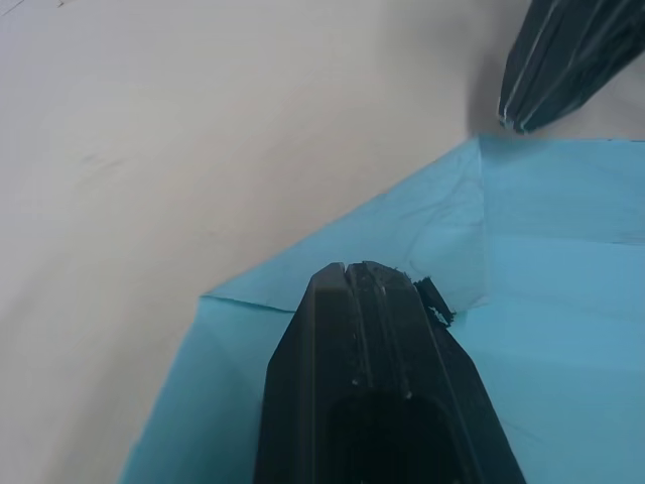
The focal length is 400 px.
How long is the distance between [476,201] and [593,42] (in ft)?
0.139

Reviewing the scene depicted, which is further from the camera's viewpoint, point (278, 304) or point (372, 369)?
point (278, 304)

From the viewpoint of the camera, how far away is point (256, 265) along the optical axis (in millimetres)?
107

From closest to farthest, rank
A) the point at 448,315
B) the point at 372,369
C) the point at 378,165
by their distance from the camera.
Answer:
the point at 372,369, the point at 448,315, the point at 378,165

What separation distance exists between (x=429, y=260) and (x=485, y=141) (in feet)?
0.151

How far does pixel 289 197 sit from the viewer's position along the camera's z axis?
0.388ft

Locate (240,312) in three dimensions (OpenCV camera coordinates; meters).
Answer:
(-0.020, 0.017, 0.098)

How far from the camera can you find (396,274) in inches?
3.06

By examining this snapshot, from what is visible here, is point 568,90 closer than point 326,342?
No

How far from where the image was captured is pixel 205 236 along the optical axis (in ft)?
0.372

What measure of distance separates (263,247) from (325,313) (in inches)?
1.94

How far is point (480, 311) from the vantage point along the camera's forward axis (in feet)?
0.301

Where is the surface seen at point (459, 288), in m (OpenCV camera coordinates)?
(0.032, 0.011, 0.094)

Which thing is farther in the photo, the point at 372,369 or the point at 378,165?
the point at 378,165

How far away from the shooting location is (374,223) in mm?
110

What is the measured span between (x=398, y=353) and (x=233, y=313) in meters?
0.051

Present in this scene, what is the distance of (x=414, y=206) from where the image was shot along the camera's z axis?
0.109 meters

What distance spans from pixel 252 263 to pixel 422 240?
45 mm

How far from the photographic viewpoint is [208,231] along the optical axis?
0.114m

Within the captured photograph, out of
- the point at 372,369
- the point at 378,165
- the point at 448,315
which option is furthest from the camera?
the point at 378,165

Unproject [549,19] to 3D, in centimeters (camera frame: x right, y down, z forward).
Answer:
(5.3, -5.1, 9.1)

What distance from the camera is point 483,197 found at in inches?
4.20

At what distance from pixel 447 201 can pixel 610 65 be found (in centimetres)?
4.7
